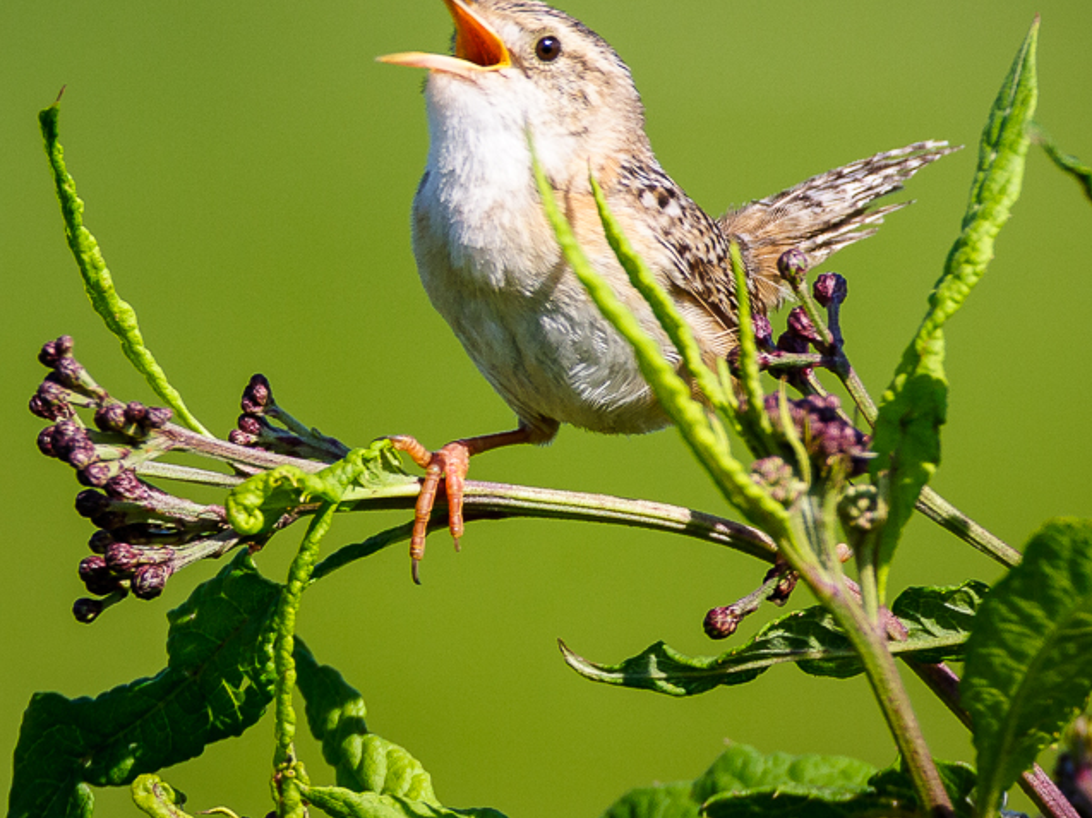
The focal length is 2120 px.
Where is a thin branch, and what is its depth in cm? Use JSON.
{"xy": [525, 506], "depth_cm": 36.4}
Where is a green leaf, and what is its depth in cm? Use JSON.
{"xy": [950, 292], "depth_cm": 32.9}
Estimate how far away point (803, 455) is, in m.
0.32
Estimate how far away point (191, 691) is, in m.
0.39
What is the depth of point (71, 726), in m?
0.40
